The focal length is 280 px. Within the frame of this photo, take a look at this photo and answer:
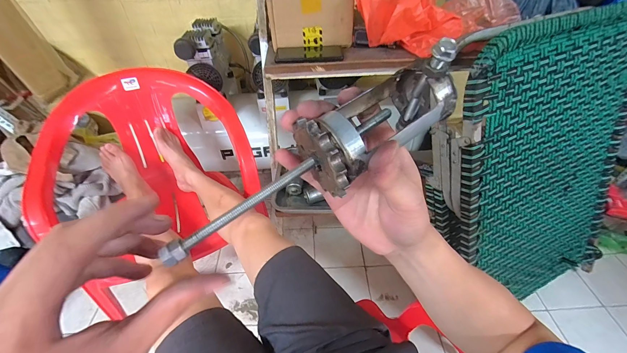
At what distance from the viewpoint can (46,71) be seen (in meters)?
0.921

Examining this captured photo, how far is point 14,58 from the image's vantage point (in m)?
0.838

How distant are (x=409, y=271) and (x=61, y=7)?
4.828ft

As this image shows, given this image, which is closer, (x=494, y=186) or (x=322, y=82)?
(x=494, y=186)

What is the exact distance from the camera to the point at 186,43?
85.2cm

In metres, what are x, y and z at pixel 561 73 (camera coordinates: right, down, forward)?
(0.545, -0.227, 0.614)

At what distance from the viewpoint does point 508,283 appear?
0.817 meters

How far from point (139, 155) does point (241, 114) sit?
0.382m

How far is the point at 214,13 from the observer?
1.107 meters

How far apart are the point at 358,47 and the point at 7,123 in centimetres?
129.7

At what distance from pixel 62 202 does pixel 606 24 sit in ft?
5.229

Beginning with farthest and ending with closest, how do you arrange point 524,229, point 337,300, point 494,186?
1. point 524,229
2. point 494,186
3. point 337,300

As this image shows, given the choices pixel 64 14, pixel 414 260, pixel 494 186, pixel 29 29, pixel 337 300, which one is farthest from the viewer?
pixel 64 14

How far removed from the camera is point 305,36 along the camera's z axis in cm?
66.9

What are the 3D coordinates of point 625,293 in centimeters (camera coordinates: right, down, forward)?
(107.4, 40.1, 96.2)

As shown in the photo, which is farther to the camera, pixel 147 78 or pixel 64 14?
pixel 64 14

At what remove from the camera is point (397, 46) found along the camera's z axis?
66.9cm

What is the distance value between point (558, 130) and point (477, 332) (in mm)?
637

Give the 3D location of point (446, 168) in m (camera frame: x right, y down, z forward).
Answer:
(0.315, -0.018, 0.661)

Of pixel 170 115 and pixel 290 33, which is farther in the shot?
pixel 170 115

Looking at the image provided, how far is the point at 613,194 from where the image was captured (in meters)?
1.161

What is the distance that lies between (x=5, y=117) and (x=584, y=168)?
1.923m

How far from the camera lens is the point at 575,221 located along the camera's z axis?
867mm
